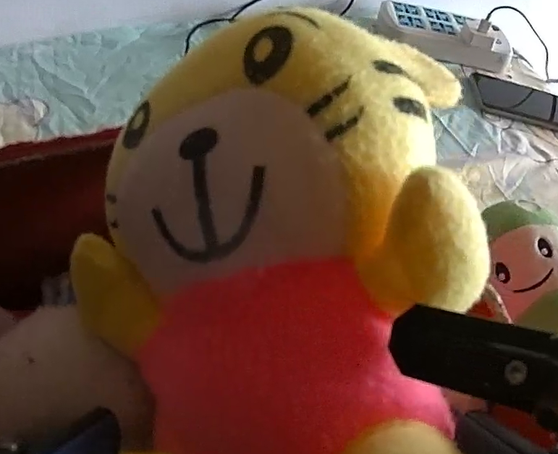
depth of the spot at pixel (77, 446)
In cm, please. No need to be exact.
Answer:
Approx. 10 centimetres.
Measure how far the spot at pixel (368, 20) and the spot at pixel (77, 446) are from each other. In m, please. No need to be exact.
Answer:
Approx. 0.65 metres.
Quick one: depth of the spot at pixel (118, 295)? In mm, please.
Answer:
Approx. 172 millimetres.
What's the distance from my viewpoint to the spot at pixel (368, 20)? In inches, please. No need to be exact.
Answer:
Approx. 26 inches.
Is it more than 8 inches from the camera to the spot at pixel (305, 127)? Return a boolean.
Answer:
False
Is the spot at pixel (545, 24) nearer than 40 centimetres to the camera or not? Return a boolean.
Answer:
False
